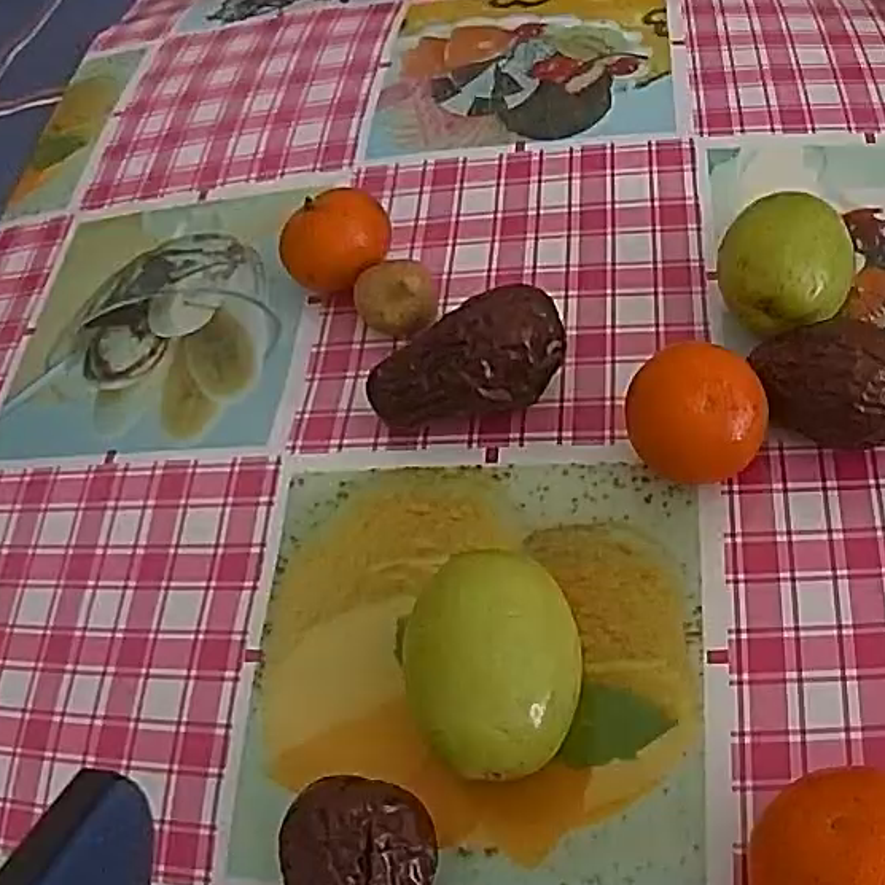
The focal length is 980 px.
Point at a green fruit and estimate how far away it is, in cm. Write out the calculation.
Location: (494, 666)
Edge pixels: (476, 552), (508, 777)
Span in the image = sqrt((508 - 476)^2 + (777 - 552)^2) = 227 px
Actual span ≈ 5.0 cm
Distance = focal length * actual span / span in the image = 980 * 5.0 / 227 = 21.6 cm
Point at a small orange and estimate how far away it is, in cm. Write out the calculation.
Location: (335, 234)
Edge pixels: (292, 276), (376, 202)
Span in the image = sqrt((376 - 292)^2 + (276 - 202)^2) = 112 px
Actual span ≈ 3.5 cm
Distance = focal length * actual span / span in the image = 980 * 3.5 / 112 = 30.6 cm
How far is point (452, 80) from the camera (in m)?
0.36
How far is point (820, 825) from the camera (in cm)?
17.8
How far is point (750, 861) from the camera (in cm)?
18.5
